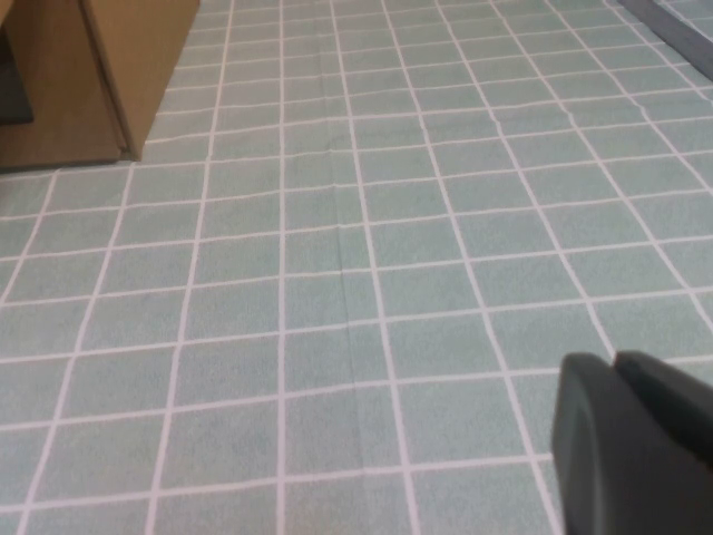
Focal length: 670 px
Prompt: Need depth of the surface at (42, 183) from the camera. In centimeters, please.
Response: 43.1

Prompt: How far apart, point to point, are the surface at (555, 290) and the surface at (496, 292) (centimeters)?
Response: 2.8

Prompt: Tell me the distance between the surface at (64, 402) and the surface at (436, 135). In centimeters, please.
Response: 27.8

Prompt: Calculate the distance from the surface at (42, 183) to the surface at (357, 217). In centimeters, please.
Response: 20.7

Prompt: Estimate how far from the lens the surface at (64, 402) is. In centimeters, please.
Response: 29.1

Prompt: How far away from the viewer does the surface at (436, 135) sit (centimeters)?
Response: 44.3

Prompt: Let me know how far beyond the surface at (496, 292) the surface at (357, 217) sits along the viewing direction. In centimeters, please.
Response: 5.5

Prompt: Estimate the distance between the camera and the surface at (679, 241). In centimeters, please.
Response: 34.7

